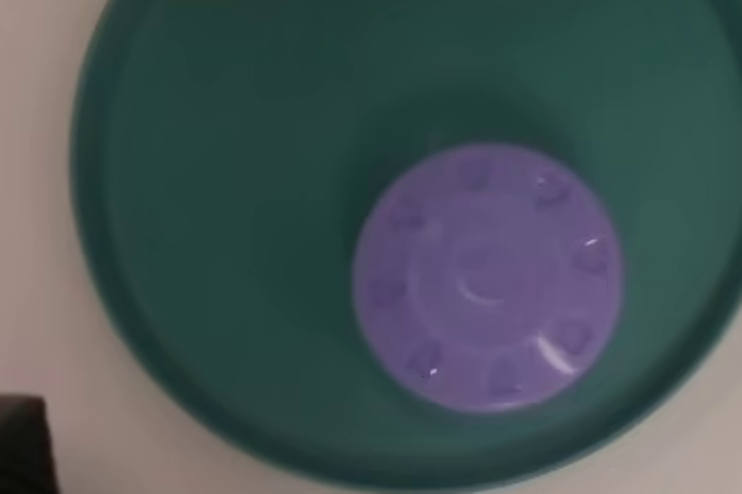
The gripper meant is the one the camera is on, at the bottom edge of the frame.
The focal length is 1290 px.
Determine how far the end effector tips are from the plate near [232, 81]. Reply in plain English. About 0.320 m from the plate near [232, 81].
Quick one: lateral offset from the jaws to the jar near [486, 276]? Reply in plain English. 0.002 m left, more or less.
The jar near [486, 276]: how far in front of the fingers, along the direction the hand points? Reply in plain English. About 0.240 m along the axis.
